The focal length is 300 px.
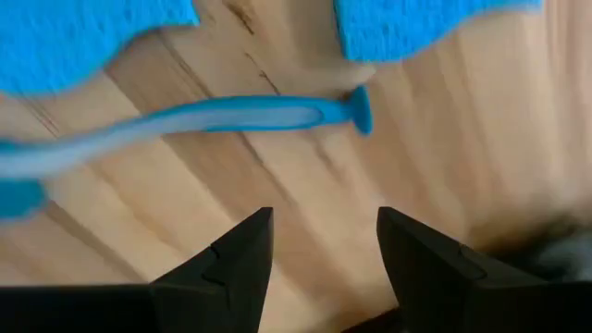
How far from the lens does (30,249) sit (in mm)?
209

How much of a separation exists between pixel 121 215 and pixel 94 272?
0.194ft

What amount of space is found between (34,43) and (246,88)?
0.341ft

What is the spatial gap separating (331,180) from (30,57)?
0.18 m

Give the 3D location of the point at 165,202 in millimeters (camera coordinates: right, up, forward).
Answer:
(-93, -25, 205)

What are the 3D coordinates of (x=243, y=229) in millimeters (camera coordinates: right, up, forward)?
(-16, -18, 85)

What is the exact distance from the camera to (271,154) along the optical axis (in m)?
0.20

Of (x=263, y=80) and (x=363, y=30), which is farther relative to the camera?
(x=263, y=80)

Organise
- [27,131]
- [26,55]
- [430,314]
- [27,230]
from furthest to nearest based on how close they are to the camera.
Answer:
[27,230]
[27,131]
[26,55]
[430,314]

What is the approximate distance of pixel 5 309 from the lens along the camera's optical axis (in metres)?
0.04

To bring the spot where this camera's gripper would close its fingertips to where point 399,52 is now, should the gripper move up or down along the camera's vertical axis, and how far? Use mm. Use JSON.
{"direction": "up", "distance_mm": 78}

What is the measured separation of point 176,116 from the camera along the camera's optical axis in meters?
0.17

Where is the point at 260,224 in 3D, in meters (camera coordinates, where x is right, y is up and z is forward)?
(-0.012, -0.018, 0.090)

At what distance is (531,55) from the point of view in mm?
186

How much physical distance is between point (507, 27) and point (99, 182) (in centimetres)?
26.9

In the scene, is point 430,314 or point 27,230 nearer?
point 430,314

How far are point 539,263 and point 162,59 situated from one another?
0.31 metres

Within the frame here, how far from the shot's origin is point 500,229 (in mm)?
251

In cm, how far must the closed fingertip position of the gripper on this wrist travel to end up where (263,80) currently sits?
10.0

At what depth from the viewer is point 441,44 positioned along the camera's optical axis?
177 mm

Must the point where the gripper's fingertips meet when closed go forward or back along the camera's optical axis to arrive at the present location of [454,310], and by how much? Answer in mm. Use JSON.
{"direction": "back", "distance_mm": 46}

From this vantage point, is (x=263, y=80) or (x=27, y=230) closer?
(x=263, y=80)

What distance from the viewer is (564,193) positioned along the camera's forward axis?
0.793 feet

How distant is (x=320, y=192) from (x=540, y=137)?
164 millimetres

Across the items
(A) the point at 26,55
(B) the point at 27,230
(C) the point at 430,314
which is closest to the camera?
(C) the point at 430,314

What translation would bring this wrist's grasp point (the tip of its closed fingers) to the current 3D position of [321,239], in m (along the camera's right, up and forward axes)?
(0.005, -0.039, 0.126)

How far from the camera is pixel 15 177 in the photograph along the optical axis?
0.17 meters
